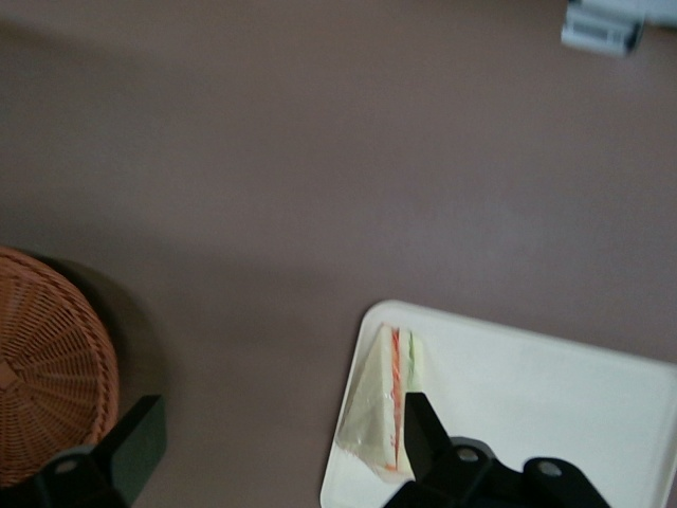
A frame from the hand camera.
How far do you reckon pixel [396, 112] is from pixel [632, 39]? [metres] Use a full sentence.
The straight-line distance between pixel [396, 112] and pixel [632, 39] is 0.257m.
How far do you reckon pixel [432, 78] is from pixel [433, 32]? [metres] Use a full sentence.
The straight-line distance between pixel [432, 78] and pixel [433, 32] is 0.049m.
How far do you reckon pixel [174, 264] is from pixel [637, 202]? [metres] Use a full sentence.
The straight-line distance between pixel [174, 264] and pixel [637, 202] is 0.510m.
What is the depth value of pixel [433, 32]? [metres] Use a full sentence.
The camera is separated from pixel [433, 32] by 0.435m.
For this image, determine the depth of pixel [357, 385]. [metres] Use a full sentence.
The range from the camera to pixel [357, 385] is 0.457m.
